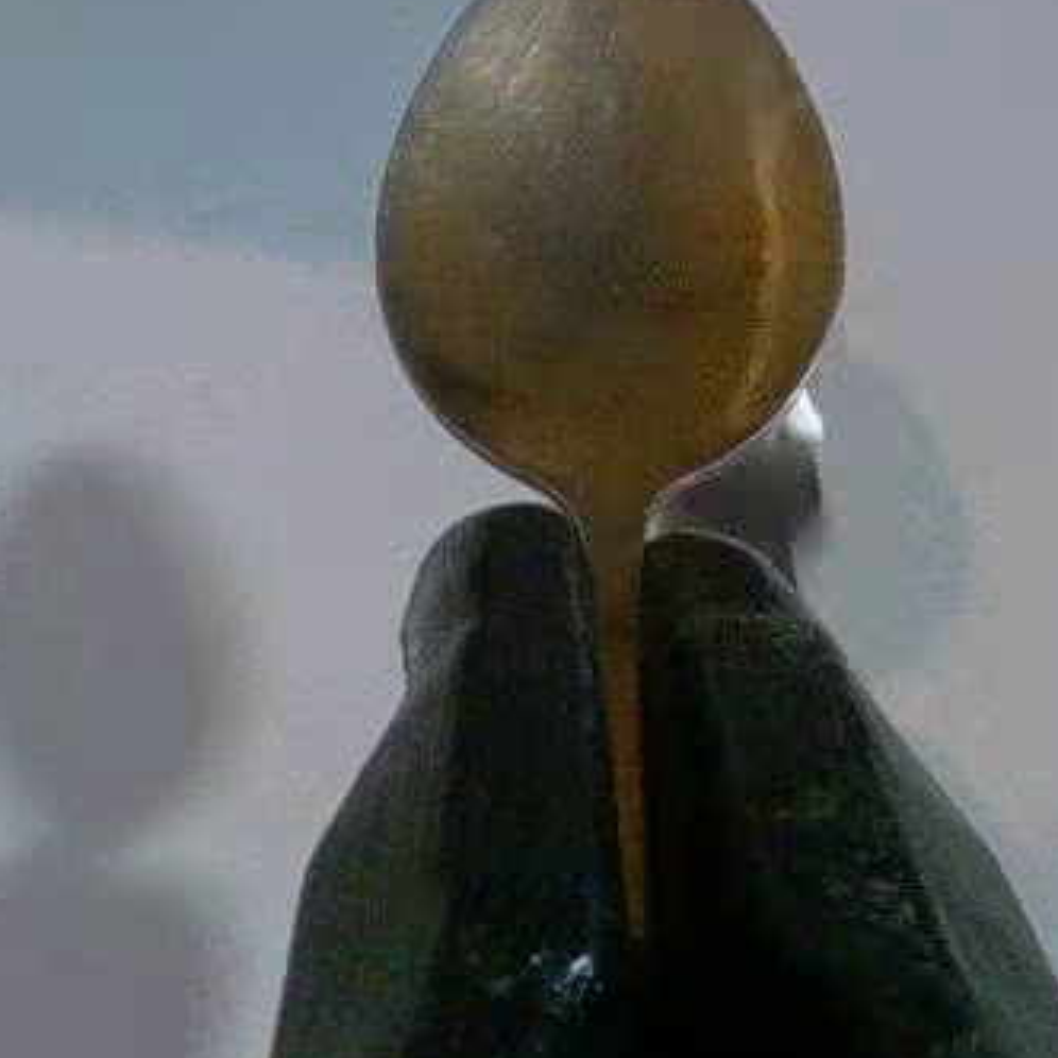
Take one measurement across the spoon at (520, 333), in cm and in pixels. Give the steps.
Real size ≈ 3.7 cm
Edges: (378, 279), (762, 427)
Size in pixels = √((762 − 378)² + (427 − 279)²) = 412 px
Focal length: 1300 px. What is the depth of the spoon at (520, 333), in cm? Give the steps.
Depth = focal length × real size / size in pixels = 1300 × 3.7 / 412 = 11.7 cm
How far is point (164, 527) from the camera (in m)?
0.174
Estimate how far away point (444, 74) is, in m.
0.121
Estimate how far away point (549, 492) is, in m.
0.112
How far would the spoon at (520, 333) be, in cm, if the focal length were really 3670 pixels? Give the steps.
Depth = focal length × real size / size in pixels = 3670 × 3.7 / 412 = 33.0 cm
